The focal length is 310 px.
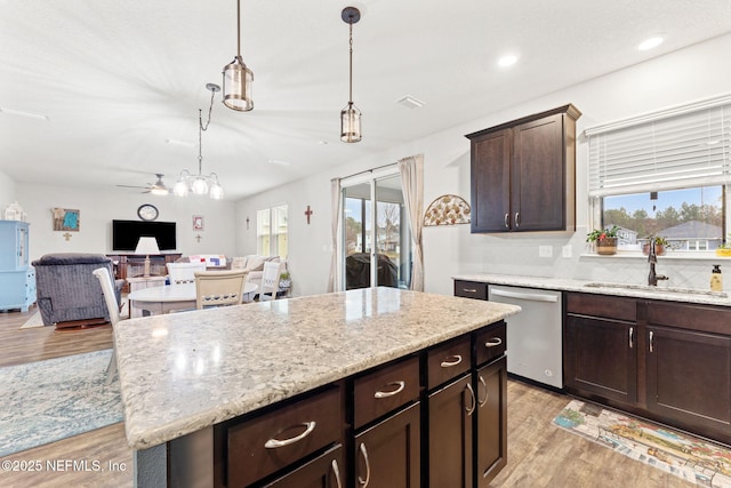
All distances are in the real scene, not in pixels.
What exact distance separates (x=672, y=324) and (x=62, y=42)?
181 inches

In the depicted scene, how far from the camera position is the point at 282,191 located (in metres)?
7.46

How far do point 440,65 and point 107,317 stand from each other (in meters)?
5.61

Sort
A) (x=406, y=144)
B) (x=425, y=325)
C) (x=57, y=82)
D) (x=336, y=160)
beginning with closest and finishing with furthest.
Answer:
(x=425, y=325) < (x=57, y=82) < (x=406, y=144) < (x=336, y=160)

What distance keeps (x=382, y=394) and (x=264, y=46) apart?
2.51m

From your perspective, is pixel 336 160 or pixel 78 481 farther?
pixel 336 160

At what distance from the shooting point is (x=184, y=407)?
63cm

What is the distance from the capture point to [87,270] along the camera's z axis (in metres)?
4.49

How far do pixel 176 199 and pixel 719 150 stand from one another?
10.4 m

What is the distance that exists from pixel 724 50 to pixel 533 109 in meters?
1.28

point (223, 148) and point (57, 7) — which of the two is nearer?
point (57, 7)

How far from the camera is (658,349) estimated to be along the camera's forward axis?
2.07 metres

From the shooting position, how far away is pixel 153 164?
5605mm

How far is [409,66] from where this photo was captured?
265 centimetres

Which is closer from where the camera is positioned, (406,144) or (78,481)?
(78,481)

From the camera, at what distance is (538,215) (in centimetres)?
281

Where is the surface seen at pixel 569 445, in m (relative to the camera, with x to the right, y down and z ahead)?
(1.26, 1.25, 1.95)

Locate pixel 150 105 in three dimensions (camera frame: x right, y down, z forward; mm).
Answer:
(-2248, -1443, 3285)

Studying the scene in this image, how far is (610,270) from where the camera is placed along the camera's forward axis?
107 inches

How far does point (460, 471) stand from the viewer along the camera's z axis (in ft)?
4.22

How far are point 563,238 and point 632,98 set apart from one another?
1.26 meters

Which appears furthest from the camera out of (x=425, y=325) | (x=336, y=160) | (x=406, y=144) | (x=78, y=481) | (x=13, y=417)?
(x=336, y=160)

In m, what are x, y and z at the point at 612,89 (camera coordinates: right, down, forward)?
(2.14, -1.33, 2.72)
